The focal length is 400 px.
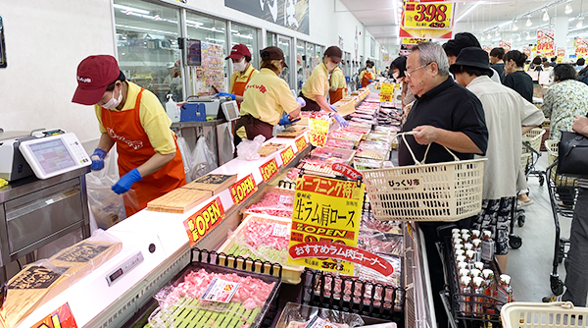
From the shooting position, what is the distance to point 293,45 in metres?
12.2

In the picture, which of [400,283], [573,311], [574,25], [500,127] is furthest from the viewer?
[574,25]

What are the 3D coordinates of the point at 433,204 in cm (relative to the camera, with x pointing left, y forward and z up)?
(-60, 170, -17)

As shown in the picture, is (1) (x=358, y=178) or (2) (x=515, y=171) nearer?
(1) (x=358, y=178)

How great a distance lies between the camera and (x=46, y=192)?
2.47 m

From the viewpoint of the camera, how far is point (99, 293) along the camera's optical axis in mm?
1273

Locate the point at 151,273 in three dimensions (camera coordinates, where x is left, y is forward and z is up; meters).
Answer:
(0.59, 1.64, -0.45)

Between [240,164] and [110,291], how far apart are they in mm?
1483

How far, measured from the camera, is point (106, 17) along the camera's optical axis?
4.68 meters

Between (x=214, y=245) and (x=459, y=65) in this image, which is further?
(x=459, y=65)

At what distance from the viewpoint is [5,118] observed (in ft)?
11.5

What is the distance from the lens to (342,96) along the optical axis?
28.7 feet

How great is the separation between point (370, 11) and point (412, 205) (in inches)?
845

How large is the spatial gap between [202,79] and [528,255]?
5.48 m

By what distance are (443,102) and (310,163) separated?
1.85m

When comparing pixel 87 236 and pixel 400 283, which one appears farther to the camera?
pixel 87 236

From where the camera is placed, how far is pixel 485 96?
277 centimetres

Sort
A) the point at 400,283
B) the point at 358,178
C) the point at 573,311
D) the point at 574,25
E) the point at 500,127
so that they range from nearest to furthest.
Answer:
the point at 573,311, the point at 358,178, the point at 400,283, the point at 500,127, the point at 574,25

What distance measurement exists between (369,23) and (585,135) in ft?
87.5

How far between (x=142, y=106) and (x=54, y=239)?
1023mm

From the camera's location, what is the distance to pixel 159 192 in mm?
2973

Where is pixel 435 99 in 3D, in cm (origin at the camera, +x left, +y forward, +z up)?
(-79, 222, 36)

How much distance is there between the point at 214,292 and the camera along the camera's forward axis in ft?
5.57
